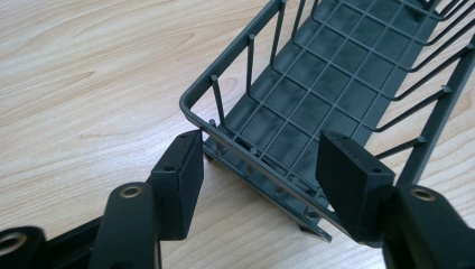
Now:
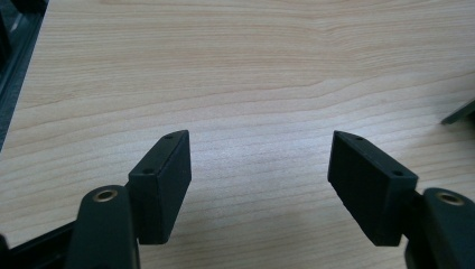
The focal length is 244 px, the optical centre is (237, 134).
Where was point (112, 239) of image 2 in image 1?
on the gripper
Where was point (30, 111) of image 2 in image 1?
out of view
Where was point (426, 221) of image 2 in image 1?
on the gripper
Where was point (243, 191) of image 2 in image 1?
out of view
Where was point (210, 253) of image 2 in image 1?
out of view
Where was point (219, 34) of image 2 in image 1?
[53, 203]
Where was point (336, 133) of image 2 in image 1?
on the gripper
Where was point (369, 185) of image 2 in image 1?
on the gripper
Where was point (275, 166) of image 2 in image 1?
out of view
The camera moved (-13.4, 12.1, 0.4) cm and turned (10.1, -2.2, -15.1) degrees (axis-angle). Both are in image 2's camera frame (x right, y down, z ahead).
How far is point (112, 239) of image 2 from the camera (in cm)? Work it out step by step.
Same point in image 1: it moves with the camera, so can't triangulate
Depth by eye ≈ 5.2 cm
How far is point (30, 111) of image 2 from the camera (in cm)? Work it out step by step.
Same point in image 1: out of view, so can't triangulate
Depth by eye ≈ 13.9 cm
